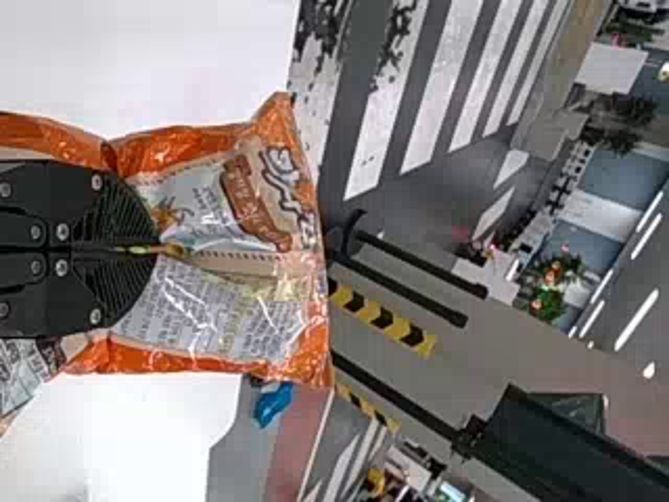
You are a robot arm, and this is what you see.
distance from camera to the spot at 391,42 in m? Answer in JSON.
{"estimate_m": 2.29}
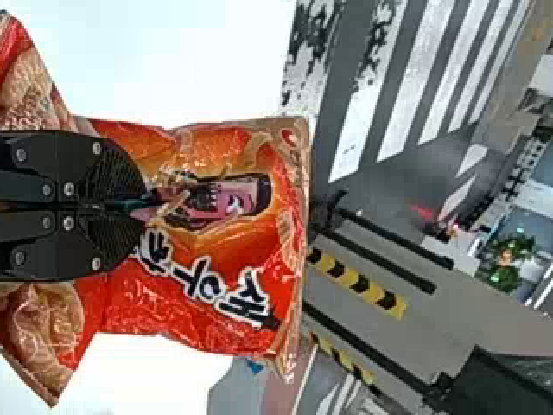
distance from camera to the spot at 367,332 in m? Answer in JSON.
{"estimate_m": 2.47}
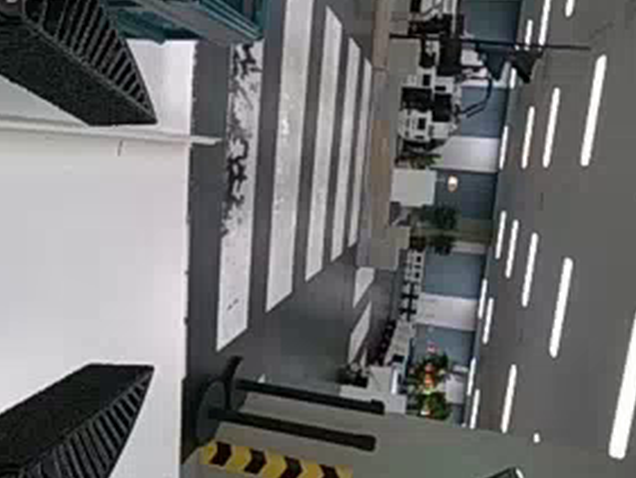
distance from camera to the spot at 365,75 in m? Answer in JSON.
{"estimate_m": 5.69}
